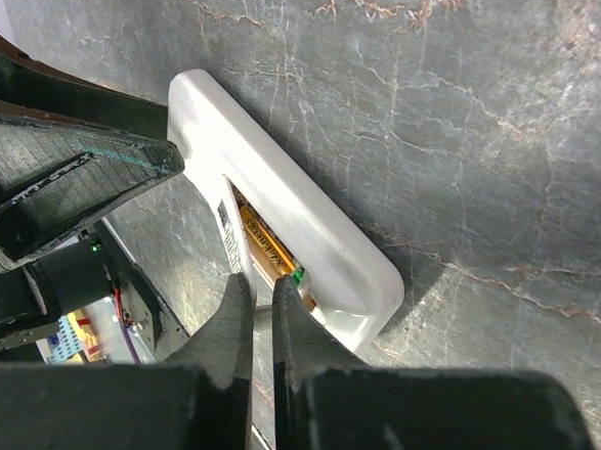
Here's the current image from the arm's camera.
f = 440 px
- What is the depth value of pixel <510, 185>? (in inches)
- It's about 4.2 inches away.
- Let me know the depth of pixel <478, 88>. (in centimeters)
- It's 10.5 centimeters away.
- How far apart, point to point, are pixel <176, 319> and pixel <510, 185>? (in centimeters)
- My estimate is 30.1 centimeters.
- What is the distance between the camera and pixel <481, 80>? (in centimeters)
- About 10.4 centimeters.
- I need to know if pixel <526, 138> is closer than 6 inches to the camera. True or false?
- True
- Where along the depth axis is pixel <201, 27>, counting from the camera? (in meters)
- Looks like 0.181 meters.
